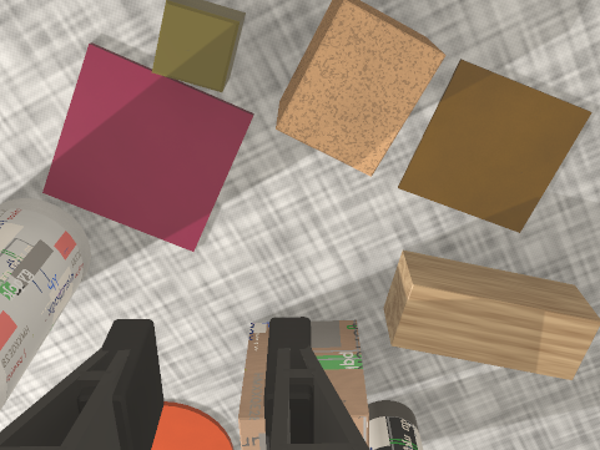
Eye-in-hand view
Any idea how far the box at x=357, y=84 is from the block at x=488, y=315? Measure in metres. 0.156 metres.
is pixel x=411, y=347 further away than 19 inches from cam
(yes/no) No.
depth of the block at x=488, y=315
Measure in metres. 0.346 metres.
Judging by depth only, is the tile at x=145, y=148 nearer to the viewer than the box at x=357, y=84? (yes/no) No.
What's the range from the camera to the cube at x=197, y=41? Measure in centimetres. 28.5 centimetres.
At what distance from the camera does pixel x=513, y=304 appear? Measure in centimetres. 34.3 centimetres.
